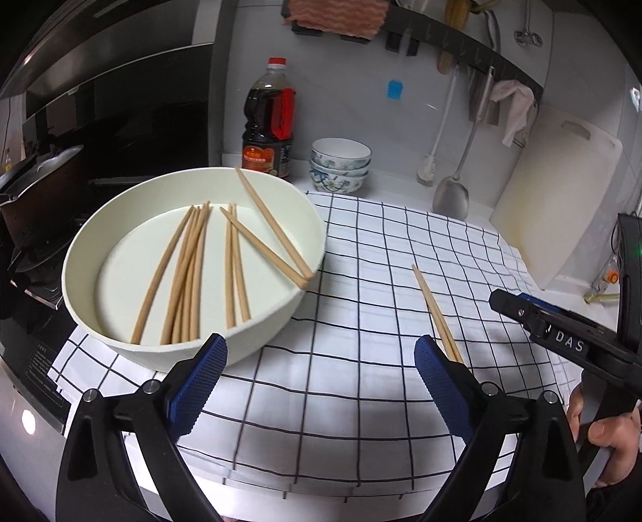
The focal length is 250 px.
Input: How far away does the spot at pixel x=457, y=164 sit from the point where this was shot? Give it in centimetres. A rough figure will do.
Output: Maybe 48 cm.
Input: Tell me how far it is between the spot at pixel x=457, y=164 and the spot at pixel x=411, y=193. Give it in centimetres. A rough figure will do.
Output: The distance is about 14 cm.
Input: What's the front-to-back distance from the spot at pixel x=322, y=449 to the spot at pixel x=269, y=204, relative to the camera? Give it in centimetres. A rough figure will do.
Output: Just about 17 cm.
